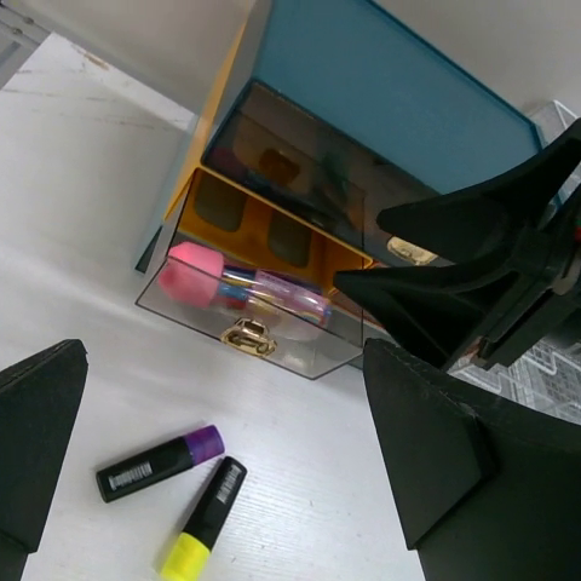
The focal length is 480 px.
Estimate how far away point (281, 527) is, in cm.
40.4
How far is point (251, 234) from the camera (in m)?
0.425
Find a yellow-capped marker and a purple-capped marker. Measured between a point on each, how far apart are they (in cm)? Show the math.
Yellow-capped marker: pixel (202, 522), depth ≈ 36.0 cm
Purple-capped marker: pixel (157, 462), depth ≈ 36.5 cm
Gap across the image ≈ 5.6 cm
Depth gap = 36.5 − 36.0 = 0.5 cm
Straight-line distance = √(gap across the image² + depth gap²) = √(5.6² + 0.5²) = 5.6 cm
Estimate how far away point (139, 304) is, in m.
0.348
